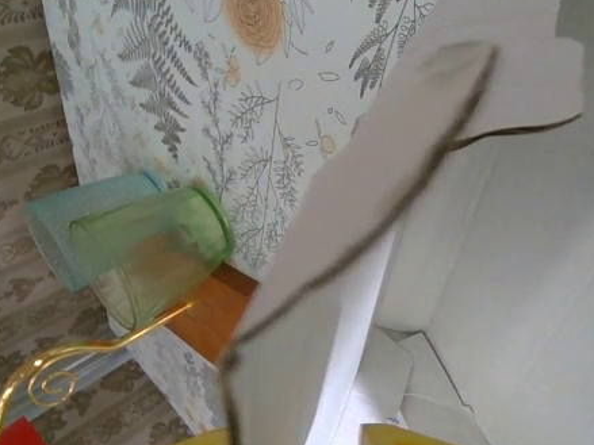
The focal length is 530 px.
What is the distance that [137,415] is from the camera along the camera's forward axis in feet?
2.67

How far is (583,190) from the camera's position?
182 millimetres

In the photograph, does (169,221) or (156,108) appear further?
(156,108)

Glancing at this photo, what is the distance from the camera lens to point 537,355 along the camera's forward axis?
225 millimetres

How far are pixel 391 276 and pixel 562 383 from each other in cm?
9.3

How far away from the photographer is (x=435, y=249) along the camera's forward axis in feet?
0.80

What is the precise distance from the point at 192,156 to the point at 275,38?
0.14 meters

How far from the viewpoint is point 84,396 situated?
823 mm

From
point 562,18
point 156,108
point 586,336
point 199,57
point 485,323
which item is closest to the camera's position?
point 562,18

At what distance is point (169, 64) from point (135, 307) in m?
0.16

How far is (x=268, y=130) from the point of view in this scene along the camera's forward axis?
0.30m

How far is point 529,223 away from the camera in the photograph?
0.665ft

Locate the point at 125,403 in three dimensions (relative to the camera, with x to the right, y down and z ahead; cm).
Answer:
(-27.4, 28.9, 82.5)

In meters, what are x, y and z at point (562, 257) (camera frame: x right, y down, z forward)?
(0.100, 0.013, 0.198)

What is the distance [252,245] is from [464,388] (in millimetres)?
172

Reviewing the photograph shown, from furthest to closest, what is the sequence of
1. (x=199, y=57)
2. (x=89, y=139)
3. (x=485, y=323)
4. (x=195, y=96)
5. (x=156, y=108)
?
(x=89, y=139), (x=156, y=108), (x=195, y=96), (x=199, y=57), (x=485, y=323)

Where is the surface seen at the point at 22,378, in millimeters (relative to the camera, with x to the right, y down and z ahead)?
(-203, 115, 381)

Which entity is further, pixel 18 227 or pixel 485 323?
pixel 18 227

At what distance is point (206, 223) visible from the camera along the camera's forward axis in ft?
1.20

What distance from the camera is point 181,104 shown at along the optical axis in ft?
1.19

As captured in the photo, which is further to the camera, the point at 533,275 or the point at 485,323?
the point at 485,323

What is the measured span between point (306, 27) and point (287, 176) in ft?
0.28

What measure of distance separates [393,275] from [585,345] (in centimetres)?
9.6
